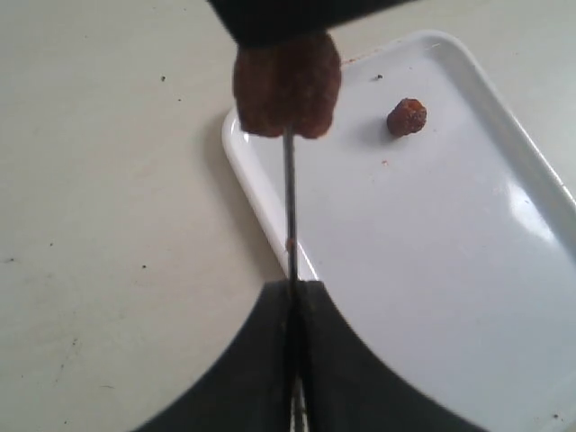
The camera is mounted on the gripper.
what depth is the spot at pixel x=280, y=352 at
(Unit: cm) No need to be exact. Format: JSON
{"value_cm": 8}
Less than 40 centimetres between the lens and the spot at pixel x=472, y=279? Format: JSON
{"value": true}
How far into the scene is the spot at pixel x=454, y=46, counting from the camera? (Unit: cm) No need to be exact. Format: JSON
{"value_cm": 33}
